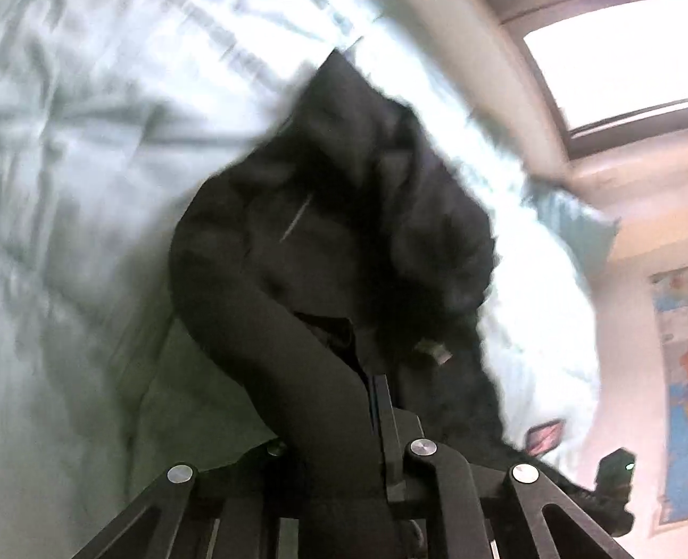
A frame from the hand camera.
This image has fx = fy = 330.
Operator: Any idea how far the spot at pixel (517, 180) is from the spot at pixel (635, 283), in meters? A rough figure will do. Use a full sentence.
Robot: The estimated distance from the spot at pixel (635, 283) to the spot at pixel (517, 180) is 0.63 m.
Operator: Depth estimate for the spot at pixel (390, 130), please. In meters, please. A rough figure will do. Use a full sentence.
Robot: The distance from the camera to the spot at pixel (390, 130) is 0.39 m.
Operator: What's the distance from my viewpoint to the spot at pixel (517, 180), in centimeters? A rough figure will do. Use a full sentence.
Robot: Seen from the camera, the spot at pixel (517, 180) lies at a depth of 90 cm.
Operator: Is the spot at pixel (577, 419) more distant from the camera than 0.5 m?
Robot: yes
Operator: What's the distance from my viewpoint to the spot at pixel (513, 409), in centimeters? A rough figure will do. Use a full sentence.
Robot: Measured from the camera, the spot at pixel (513, 409) is 61 cm away.
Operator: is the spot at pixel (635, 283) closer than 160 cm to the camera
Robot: yes
